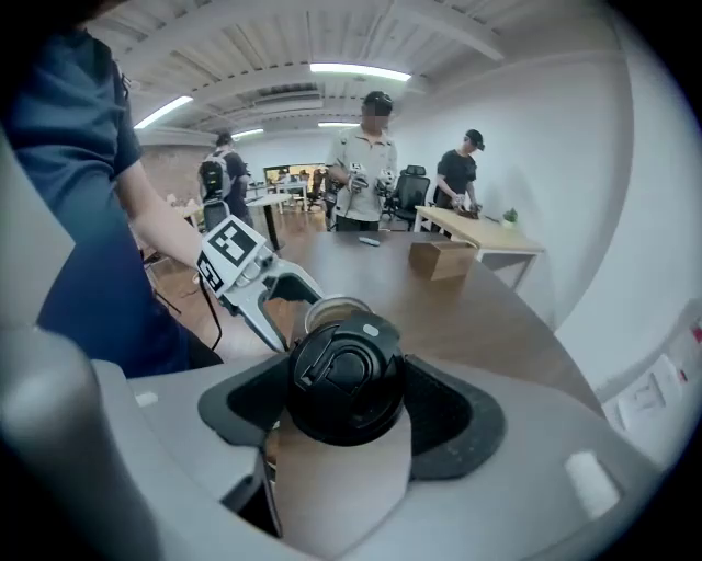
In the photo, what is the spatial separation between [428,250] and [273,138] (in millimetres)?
5776

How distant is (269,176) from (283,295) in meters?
5.87

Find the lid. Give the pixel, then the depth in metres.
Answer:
(348, 378), 0.096 metres

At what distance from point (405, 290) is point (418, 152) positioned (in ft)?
11.27

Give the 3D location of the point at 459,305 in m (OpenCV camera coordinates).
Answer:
(0.330, 0.094, 0.434)

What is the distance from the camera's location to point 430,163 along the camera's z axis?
93.79 inches

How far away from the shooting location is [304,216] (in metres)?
3.89

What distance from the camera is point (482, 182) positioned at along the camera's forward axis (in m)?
1.50

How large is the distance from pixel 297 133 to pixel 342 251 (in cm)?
536.2

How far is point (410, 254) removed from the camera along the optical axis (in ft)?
2.06

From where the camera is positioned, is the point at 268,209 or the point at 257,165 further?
the point at 257,165

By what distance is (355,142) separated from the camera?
78.3 centimetres

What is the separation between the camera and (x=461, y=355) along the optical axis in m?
0.31

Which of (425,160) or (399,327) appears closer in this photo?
(399,327)

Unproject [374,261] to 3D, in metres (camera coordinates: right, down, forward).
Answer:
(0.100, -0.048, 0.625)

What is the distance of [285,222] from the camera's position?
3.45 m

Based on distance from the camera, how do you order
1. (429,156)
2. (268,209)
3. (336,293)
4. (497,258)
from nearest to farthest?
1. (336,293)
2. (497,258)
3. (268,209)
4. (429,156)

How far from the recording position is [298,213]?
410.8 cm
